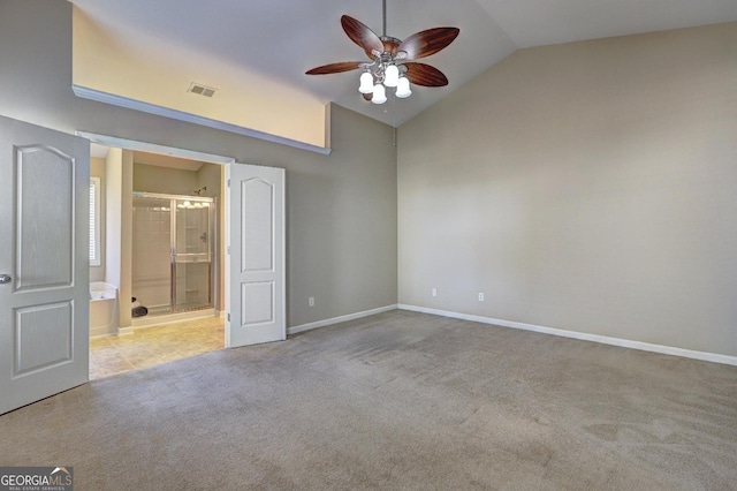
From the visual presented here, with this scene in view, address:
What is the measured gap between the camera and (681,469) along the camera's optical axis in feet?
6.43

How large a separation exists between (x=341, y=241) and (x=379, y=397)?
118 inches

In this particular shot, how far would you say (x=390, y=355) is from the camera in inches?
153

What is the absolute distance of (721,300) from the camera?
3.66 meters

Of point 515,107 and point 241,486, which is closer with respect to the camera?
point 241,486

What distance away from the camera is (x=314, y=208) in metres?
5.13

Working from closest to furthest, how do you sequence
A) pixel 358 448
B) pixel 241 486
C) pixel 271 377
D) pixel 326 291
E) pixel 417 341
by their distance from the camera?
pixel 241 486, pixel 358 448, pixel 271 377, pixel 417 341, pixel 326 291

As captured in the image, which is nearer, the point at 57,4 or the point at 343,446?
the point at 343,446

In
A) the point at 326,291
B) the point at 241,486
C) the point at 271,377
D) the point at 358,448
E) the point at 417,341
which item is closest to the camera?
the point at 241,486

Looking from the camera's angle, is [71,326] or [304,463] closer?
[304,463]

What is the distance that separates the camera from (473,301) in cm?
550

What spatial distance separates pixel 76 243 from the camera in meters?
3.07

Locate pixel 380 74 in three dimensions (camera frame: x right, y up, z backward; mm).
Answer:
(104, 1474, -3033)

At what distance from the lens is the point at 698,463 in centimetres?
201

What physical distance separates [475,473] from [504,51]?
5155 millimetres

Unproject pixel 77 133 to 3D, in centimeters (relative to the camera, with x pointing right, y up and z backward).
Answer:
(-261, 101, -316)

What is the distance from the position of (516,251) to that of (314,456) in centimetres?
404

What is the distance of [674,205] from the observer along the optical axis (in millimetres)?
3893

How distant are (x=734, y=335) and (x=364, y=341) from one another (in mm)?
3898

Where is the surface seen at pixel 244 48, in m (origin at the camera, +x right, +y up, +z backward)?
(-1.34, 2.13, -3.82)

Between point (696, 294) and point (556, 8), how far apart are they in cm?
344

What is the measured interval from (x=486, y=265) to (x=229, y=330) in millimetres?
3706

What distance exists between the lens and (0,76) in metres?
2.76
